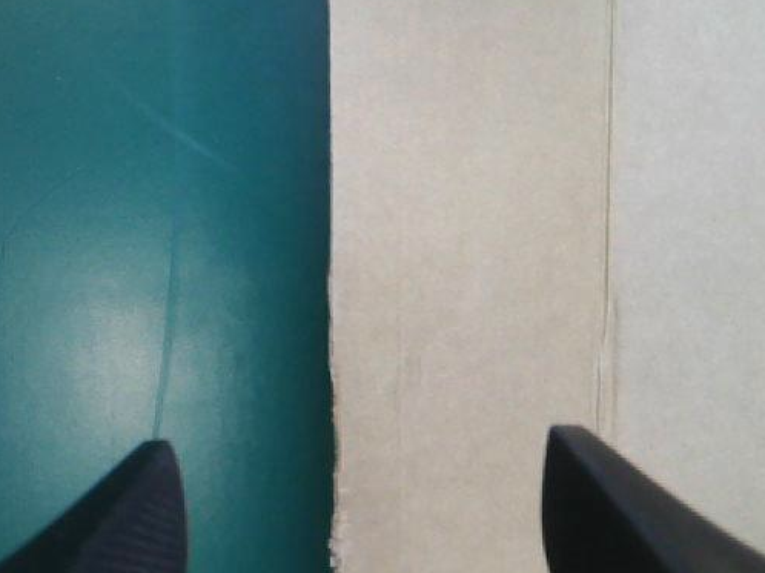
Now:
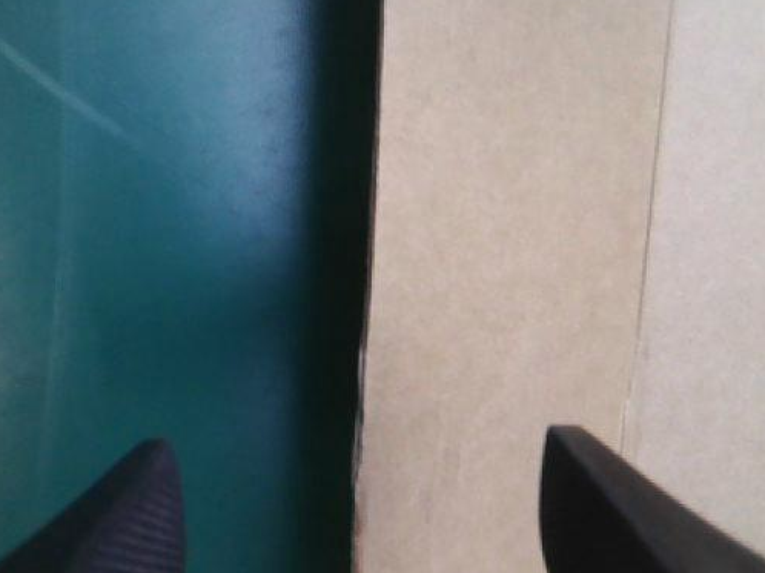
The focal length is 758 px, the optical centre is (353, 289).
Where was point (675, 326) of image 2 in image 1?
[641, 291]
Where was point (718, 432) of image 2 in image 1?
[695, 387]
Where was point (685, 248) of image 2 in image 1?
[645, 225]
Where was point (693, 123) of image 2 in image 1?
[643, 123]
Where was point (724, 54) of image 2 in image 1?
[667, 66]
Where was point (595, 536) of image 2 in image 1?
on the gripper
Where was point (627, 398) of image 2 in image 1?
[599, 352]
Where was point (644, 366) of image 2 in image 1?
[615, 325]
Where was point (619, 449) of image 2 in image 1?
[594, 394]
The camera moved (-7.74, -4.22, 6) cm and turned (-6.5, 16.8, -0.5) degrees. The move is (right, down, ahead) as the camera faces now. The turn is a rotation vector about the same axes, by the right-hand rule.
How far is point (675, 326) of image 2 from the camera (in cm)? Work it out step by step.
Same point in image 1: (641, 291)
Lens distortion: small
Corrected for the turn = (641, 291) rotated by (6.5, -16.8, 0.5) degrees = (407, 208)
Disparity in x = 407 - 675 = -268 px
Pixels from centre = 407 - 353 = 54 px
Depth = (focal length · move right - pixels from centre · move ahead) / disparity = (758 · (-7.74) - 54 · 6) / (-268) = (-5866.92 - 324) / (-268) = -6190.92 / (-268) = 23.1 cm
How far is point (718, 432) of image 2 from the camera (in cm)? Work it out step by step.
Same point in image 1: (695, 387)
Lens distortion: small
Corrected for the turn = (695, 387) rotated by (6.5, -16.8, 0.5) degrees = (450, 297)
Disparity in x = 450 - 718 = -268 px
Pixels from centre = 450 - 353 = 97 px
Depth = (focal length · move right - pixels from centre · move ahead) / disparity = (758 · (-7.74) - 97 · 6) / (-268) = (-5866.92 - 582) / (-268) = -6448.92 / (-268) = 24.1 cm
